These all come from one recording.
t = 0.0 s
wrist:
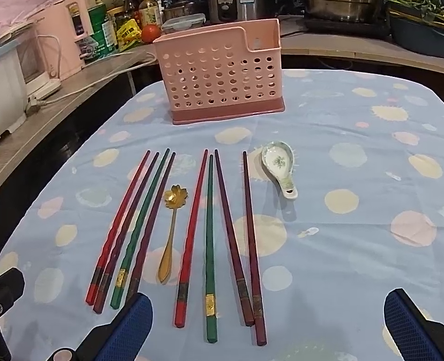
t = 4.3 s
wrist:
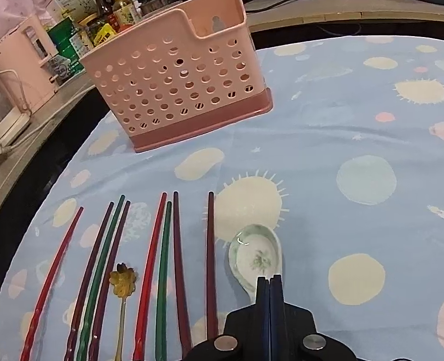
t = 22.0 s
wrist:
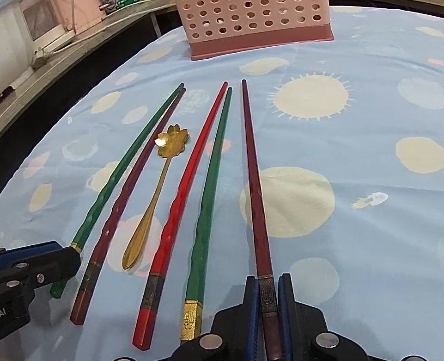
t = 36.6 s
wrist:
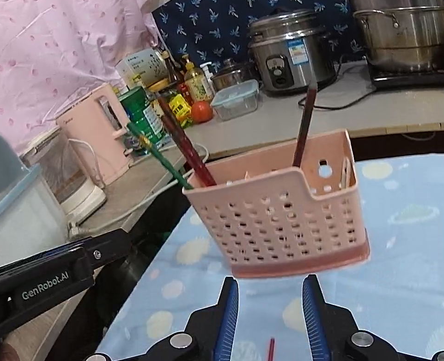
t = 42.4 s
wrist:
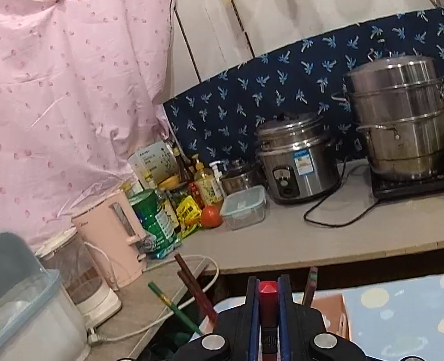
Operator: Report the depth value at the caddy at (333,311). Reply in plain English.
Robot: Maybe 31.4 centimeters.
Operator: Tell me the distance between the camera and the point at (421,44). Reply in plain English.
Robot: Somewhere near 76.6 centimeters.
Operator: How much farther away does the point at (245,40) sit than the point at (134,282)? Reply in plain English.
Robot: Approximately 41.2 centimeters.
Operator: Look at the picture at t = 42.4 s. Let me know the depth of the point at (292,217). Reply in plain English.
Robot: Around 83.3 centimeters.
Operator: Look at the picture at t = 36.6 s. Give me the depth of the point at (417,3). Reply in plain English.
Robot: Somewhere near 46.5 centimeters.
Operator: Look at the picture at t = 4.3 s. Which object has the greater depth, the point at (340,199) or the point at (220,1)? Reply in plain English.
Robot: The point at (220,1), I'd say.
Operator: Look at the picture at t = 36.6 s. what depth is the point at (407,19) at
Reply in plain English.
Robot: The point at (407,19) sits about 49.8 centimeters away.
